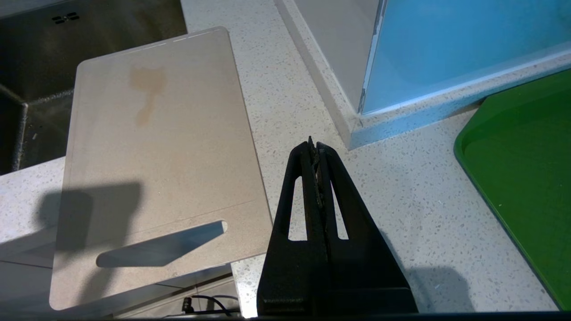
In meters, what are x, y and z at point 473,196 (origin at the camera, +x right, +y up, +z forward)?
(0.208, -0.039, 0.314)

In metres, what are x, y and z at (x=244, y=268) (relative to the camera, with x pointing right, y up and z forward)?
(-0.044, -0.115, 0.308)

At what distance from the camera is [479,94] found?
0.331m

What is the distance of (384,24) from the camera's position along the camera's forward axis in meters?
0.219

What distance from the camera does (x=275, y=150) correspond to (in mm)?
369

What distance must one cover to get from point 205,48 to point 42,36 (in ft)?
1.477

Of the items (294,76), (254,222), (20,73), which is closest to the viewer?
(254,222)

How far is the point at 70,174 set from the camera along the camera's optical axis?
38.3cm

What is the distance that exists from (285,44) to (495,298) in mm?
414

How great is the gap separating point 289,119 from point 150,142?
192 millimetres

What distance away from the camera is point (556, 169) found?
31.5cm

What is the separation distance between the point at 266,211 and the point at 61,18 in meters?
0.651

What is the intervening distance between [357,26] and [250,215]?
22.4 centimetres

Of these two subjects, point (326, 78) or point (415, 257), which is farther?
point (326, 78)

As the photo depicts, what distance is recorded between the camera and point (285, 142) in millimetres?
372

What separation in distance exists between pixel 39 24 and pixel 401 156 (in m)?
0.770

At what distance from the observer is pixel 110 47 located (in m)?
0.692

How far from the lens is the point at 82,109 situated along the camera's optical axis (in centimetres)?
43.2

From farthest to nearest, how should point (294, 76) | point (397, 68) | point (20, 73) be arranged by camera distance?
point (20, 73) → point (294, 76) → point (397, 68)

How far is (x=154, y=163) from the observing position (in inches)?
14.87

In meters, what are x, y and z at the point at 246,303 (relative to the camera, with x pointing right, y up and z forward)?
(-0.040, -0.146, 0.293)

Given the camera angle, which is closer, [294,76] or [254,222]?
[254,222]

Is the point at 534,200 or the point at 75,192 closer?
the point at 534,200
